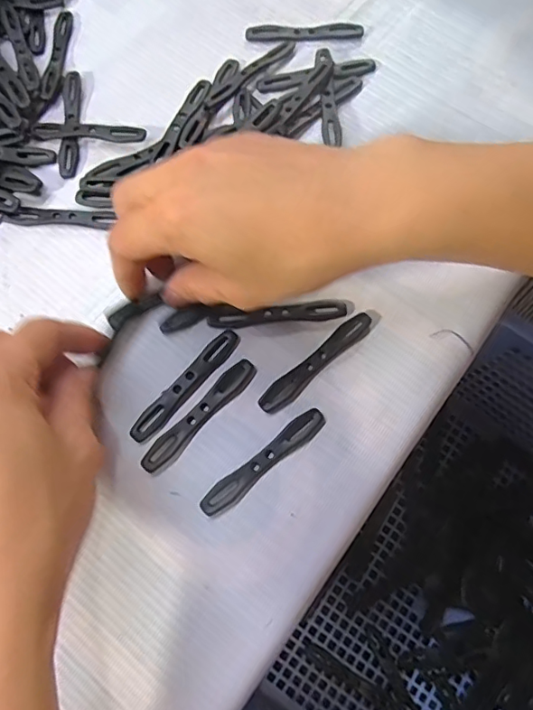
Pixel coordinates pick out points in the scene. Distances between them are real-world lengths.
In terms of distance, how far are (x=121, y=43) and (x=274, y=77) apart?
0.316 feet

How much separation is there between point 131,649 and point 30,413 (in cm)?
11.6

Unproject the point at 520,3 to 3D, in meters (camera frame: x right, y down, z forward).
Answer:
(0.155, -0.214, 0.322)

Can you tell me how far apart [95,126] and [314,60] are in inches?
5.14

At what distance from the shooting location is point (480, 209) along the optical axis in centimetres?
18.8

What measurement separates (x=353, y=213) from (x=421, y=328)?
9.6cm

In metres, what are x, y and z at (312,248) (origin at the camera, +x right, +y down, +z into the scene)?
(0.016, -0.038, 0.191)

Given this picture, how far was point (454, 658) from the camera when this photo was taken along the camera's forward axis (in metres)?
0.36

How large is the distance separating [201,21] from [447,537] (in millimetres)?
382

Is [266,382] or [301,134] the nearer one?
[266,382]

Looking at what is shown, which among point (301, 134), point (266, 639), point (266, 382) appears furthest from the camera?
point (301, 134)

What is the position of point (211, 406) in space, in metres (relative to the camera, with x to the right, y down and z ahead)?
(-0.026, 0.025, 0.252)

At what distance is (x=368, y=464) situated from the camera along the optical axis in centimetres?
24.5

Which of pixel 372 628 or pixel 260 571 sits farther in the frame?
pixel 372 628

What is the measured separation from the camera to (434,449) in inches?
15.81

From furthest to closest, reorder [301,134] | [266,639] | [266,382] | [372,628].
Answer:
[372,628]
[301,134]
[266,382]
[266,639]

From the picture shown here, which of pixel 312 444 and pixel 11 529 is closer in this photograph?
pixel 11 529

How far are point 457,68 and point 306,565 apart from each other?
11.29 inches

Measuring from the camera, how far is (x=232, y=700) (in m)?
0.22

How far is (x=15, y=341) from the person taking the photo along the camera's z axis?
0.20 m

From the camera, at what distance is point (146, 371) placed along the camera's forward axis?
0.853ft

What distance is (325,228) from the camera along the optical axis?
7.41 inches

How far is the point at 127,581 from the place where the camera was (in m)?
0.23
